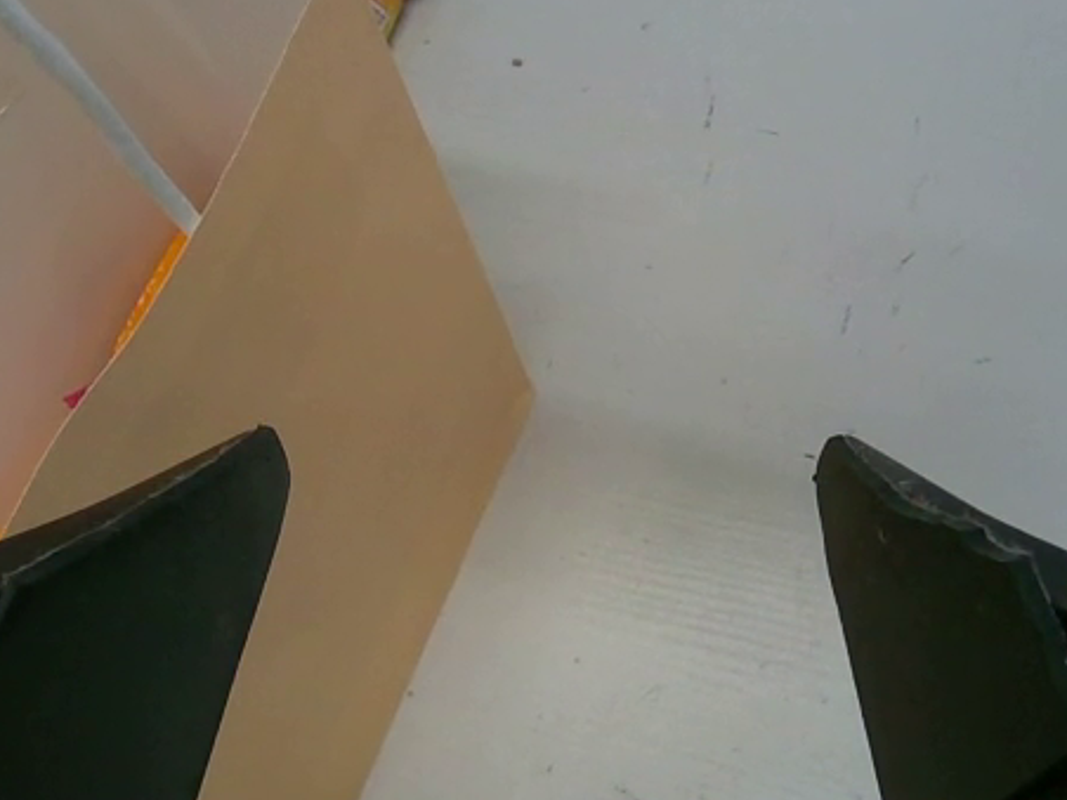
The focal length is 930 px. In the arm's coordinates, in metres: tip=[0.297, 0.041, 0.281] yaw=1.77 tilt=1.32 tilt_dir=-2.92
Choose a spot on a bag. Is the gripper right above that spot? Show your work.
Bag: pixel (232, 385)
Going straight down, the gripper lands at: (638, 656)
Offset right in the picture ≈ -0.073 m
Offset up in the picture ≈ 0.028 m
Picture right, in the arm's axes = (cos(yaw), sin(yaw)) = (cos(1.77), sin(1.77)) = (-0.198, 0.980)
Picture up, in the arm's axes = (-sin(yaw), cos(yaw)) = (-0.980, -0.198)
Move = offset right · picture right + offset up · picture up = -0.073 · (-0.198, 0.980) + 0.028 · (-0.980, -0.198) = (-0.013, -0.077) m
New position = tip + move = (0.297, 0.041) + (-0.013, -0.077) = (0.284, -0.036) m
Distance to move = √((-0.013)² + (-0.077)²) = 0.078 m
Lined up (within 0.02 m)? 0.078 ≥ 0.02, so no
